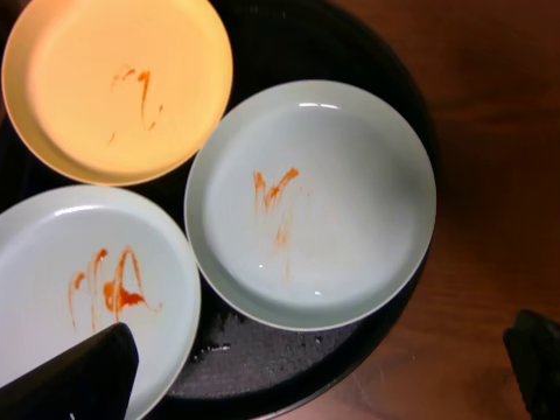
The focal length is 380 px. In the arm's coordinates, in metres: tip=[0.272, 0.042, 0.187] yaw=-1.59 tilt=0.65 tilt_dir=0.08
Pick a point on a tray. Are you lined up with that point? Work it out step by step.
Tray: at (259, 369)
Where the gripper would land if lowered vertically: (330, 310)
Gap right in the picture ~ -0.052 m
Gap up in the picture ~ -0.043 m
Picture right, in the arm's axes = (cos(yaw), sin(yaw)) = (cos(-1.59), sin(-1.59)) = (-0.019, -1.000)
Picture up, in the arm's axes = (-sin(yaw), cos(yaw)) = (1.000, -0.019)
Move = gap right * picture right + gap up * picture up = -0.052 * (-0.019, -1.000) + (-0.043) * (1.000, -0.019) = (-0.042, 0.053) m
Target = tip + move = (0.272, 0.042) + (-0.042, 0.053) = (0.230, 0.095) m
Distance to move = sqrt((-0.042)**2 + 0.053**2) = 0.068 m
Lined up (within 0.02 m)? 0.068 >= 0.02, so no
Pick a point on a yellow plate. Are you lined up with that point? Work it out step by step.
Yellow plate: at (117, 71)
Where the gripper would land if lowered vertically: (330, 310)
Gap right in the picture ~ -0.178 m
Gap up in the picture ~ 0.192 m
Picture right, in the arm's axes = (cos(yaw), sin(yaw)) = (cos(-1.59), sin(-1.59)) = (-0.019, -1.000)
Picture up, in the arm's axes = (-sin(yaw), cos(yaw)) = (1.000, -0.019)
Move = gap right * picture right + gap up * picture up = -0.178 * (-0.019, -1.000) + 0.192 * (1.000, -0.019) = (0.195, 0.174) m
Target = tip + move = (0.272, 0.042) + (0.195, 0.174) = (0.467, 0.216) m
Distance to move = sqrt(0.195**2 + 0.174**2) = 0.261 m
Lined up (within 0.02 m)? 0.261 >= 0.02, so no
